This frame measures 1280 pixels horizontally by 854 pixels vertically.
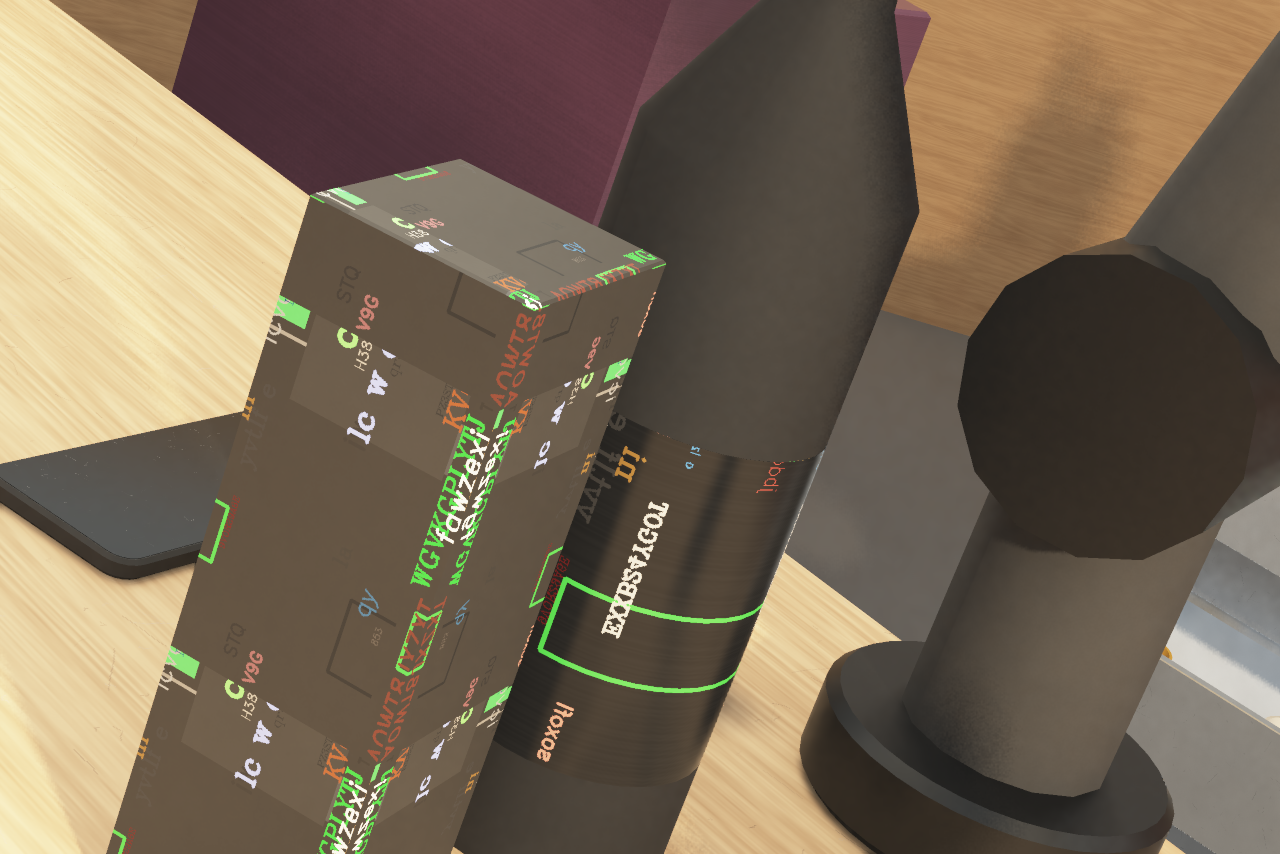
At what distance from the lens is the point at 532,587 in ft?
2.52

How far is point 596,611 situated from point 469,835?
89 millimetres

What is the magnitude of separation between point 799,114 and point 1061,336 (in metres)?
0.16

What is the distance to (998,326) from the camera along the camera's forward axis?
89.7 cm

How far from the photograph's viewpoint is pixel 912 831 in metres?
0.93

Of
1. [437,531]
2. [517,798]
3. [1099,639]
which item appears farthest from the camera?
[1099,639]

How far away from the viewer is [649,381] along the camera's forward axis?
793 mm

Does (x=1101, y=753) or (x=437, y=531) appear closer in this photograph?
(x=437, y=531)

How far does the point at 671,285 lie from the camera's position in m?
0.78

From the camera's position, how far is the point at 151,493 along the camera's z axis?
98.8 centimetres

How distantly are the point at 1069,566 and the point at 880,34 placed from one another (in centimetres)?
22.1

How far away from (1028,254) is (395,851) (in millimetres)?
3953

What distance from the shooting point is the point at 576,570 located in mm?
816

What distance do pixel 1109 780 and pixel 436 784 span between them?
0.30m

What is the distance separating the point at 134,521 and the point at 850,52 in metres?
0.33

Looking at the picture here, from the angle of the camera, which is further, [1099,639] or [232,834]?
[1099,639]

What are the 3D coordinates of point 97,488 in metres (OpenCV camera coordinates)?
(-0.193, 0.022, 0.978)

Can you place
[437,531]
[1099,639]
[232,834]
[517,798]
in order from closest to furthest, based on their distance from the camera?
[437,531]
[232,834]
[517,798]
[1099,639]

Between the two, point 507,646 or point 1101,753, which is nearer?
point 507,646

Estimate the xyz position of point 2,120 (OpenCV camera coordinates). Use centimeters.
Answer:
(-30.4, -14.6, 131.2)

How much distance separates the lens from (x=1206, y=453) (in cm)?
86.8

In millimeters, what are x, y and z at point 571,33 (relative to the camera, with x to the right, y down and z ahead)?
(-58, -332, 2317)

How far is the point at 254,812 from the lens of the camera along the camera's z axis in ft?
2.44
